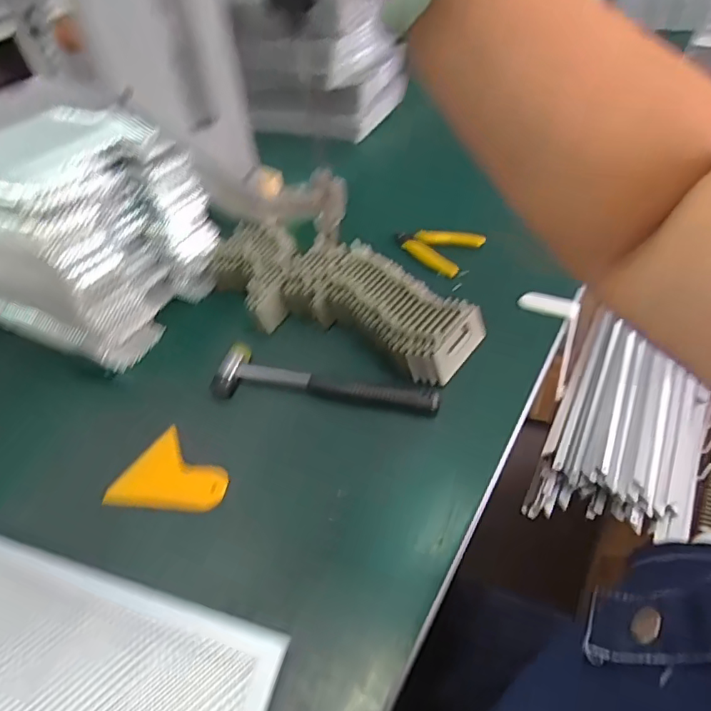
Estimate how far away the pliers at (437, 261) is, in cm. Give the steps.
Edge pixels: (396, 240), (485, 243)
Actual span parallel to the image plane ~ 11.8 cm
Span in the image = sqrt((485 - 396)**2 + (243 - 240)**2) = 89 px
Focal length ~ 540 px
Depth = focal length * actual span / span in the image = 540 * 11.8 / 89 = 71.6 cm
